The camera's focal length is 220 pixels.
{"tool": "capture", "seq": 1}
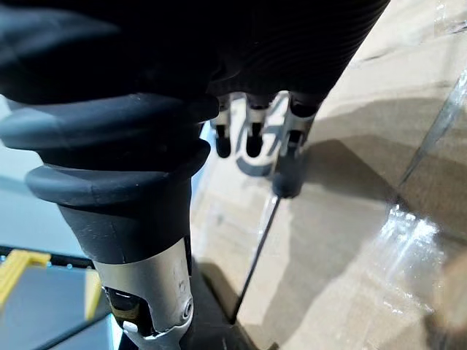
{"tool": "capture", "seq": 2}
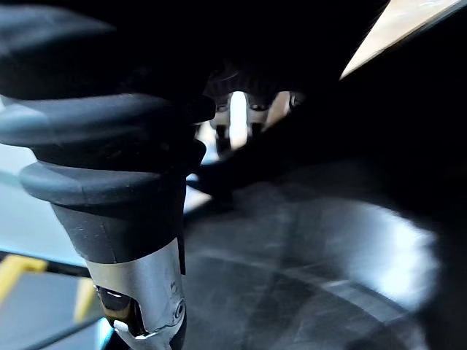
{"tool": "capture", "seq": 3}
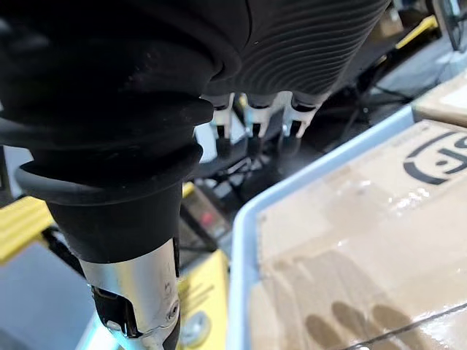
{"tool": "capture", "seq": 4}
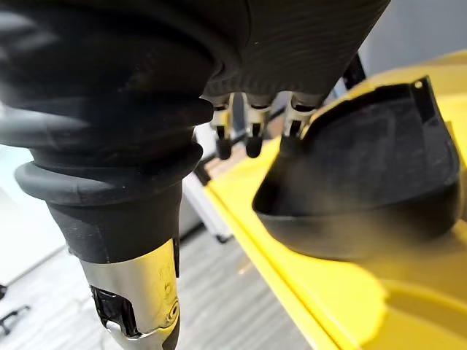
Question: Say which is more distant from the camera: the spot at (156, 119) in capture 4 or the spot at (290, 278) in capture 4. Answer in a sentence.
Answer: For the spot at (156, 119) in capture 4 versus the spot at (290, 278) in capture 4, the deeper object is the spot at (290, 278) in capture 4.

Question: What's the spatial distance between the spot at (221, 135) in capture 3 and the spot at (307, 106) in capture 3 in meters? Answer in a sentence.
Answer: Between the spot at (221, 135) in capture 3 and the spot at (307, 106) in capture 3, the distance is 0.058 metres.

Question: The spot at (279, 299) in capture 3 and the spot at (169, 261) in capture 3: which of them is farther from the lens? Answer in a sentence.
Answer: Of the spot at (279, 299) in capture 3 and the spot at (169, 261) in capture 3, the one with the larger depth is the spot at (279, 299) in capture 3.

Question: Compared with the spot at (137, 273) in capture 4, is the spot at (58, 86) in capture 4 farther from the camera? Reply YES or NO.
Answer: NO.

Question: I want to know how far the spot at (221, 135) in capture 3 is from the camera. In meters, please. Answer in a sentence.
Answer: From where the picture was taken, the spot at (221, 135) in capture 3 is about 0.155 metres away.

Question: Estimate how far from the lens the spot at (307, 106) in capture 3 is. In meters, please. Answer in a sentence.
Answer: The image puts the spot at (307, 106) in capture 3 at a depth of 0.128 metres.

